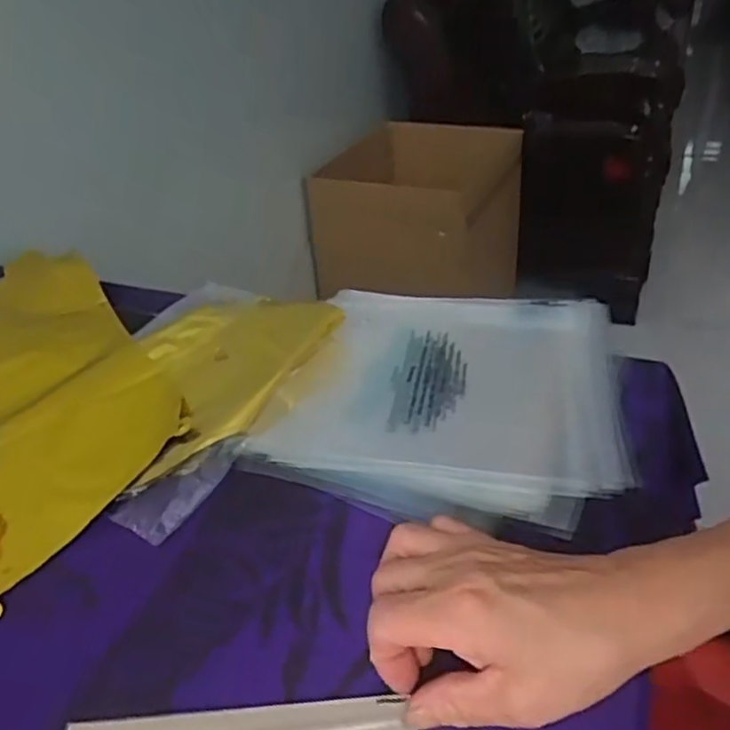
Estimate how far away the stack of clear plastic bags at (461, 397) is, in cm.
48.6
